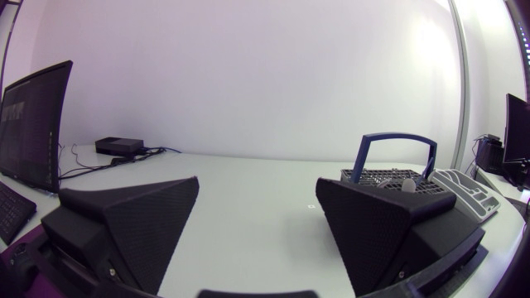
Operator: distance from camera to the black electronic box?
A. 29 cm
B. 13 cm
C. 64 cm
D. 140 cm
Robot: C.
